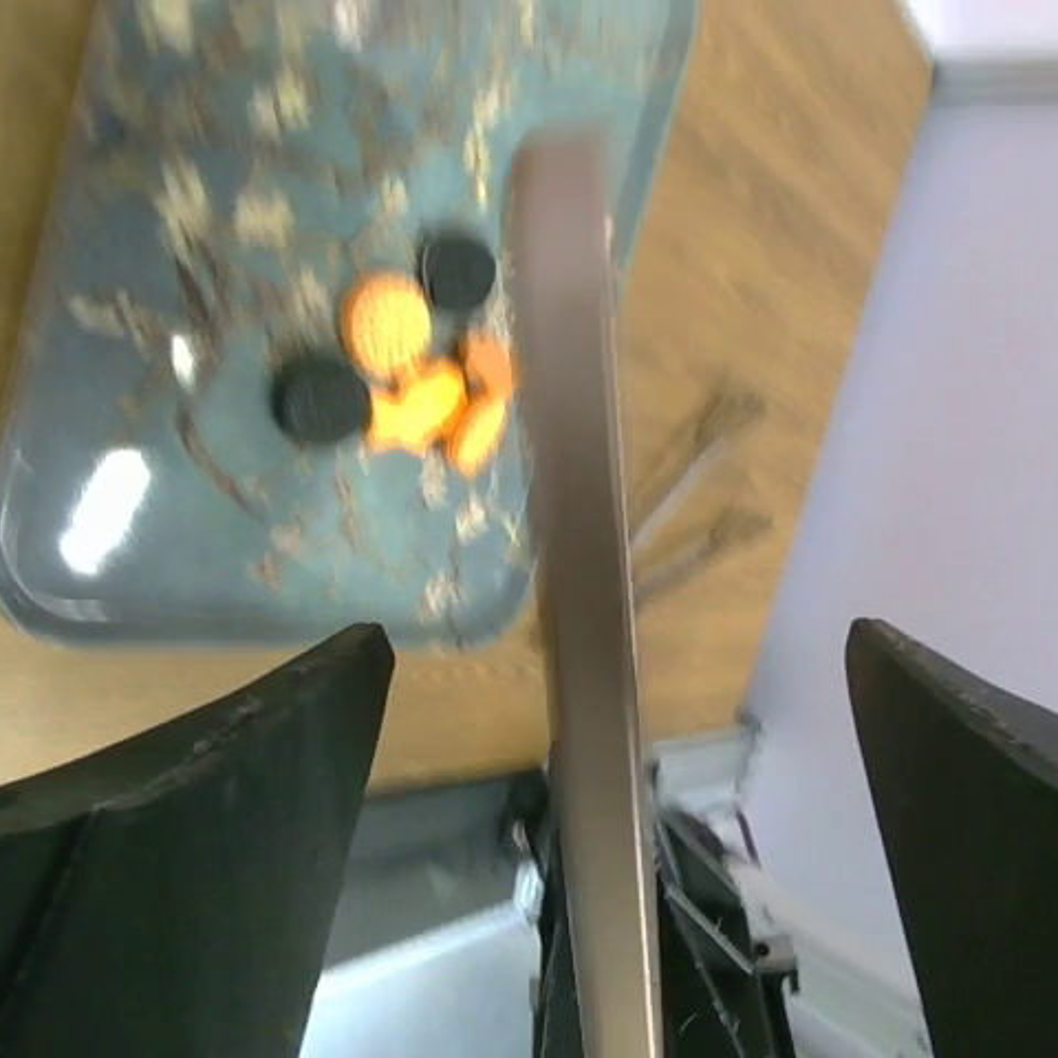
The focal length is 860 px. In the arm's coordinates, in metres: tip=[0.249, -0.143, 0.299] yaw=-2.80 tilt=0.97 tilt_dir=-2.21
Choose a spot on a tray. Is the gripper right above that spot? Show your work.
Tray: at (267, 153)
Going straight down, the gripper lands at: (22, 392)
Gap right in the image: about 0.111 m
Gap up in the image: about 0.082 m
Image right, in the arm's axes = (cos(yaw), sin(yaw)) = (cos(-2.80), sin(-2.80)) = (-0.942, -0.335)
Image up, in the arm's axes = (-sin(yaw), cos(yaw)) = (0.335, -0.942)
Move = gap right * image right + gap up * image up = 0.111 * (-0.942, -0.335) + 0.082 * (0.335, -0.942) = (-0.077, -0.114) m
Goal = tip + move = (0.249, -0.143) + (-0.077, -0.114) = (0.172, -0.257) m
Length of the move = sqrt((-0.077)^2 + (-0.114)^2) = 0.138 m
Lined up (within 0.02 m)? 0.138 >= 0.02, so no
